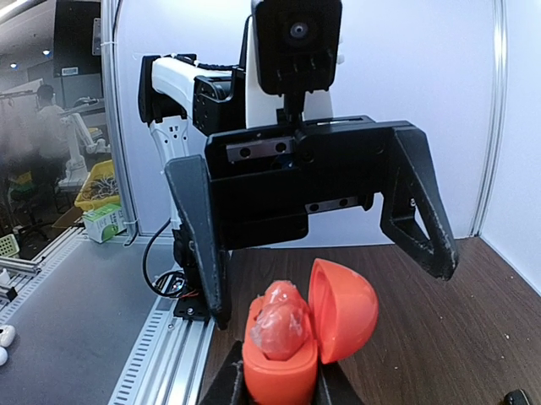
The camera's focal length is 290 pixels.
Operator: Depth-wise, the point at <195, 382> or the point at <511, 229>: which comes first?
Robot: The point at <195, 382>.
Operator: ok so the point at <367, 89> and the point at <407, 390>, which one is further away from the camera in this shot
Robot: The point at <367, 89>.
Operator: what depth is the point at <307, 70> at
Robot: 12 centimetres.
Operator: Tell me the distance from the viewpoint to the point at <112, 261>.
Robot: 63 centimetres.
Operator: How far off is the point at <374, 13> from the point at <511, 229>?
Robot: 65 centimetres.
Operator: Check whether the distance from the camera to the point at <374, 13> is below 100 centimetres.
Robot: Yes.
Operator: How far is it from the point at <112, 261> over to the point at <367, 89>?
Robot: 74 centimetres.
